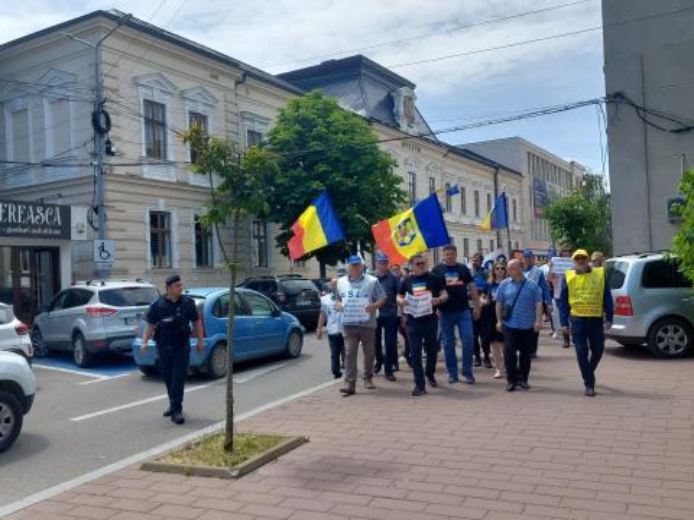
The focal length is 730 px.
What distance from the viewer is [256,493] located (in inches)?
212

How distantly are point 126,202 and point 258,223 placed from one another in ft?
24.5

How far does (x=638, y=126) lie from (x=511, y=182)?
42466 mm

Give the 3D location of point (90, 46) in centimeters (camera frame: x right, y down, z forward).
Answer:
(-816, -679, 2265)

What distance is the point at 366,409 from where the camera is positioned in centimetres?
833

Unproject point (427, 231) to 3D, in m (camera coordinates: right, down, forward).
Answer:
(1.32, -0.46, 12.07)

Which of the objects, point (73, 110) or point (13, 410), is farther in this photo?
point (73, 110)

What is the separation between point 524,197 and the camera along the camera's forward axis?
209ft

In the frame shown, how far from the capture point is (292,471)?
5894 millimetres

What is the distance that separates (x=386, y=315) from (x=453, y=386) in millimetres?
1278

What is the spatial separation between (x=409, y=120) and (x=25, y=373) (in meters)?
36.9

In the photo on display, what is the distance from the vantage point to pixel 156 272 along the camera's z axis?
24.3 meters

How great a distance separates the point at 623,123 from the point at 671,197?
88.4 inches

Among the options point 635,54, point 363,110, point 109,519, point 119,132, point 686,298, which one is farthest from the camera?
point 363,110

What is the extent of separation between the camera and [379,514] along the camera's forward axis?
15.8 feet

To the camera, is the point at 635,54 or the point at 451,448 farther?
the point at 635,54

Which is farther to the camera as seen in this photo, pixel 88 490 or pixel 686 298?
pixel 686 298

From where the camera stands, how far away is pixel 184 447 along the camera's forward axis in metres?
6.60

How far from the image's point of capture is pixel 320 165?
2624 centimetres

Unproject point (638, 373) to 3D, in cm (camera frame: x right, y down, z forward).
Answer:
(401, 156, 1028)

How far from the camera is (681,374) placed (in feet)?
33.0

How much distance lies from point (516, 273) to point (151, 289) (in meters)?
8.01

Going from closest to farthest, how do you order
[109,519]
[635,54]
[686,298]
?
[109,519], [686,298], [635,54]
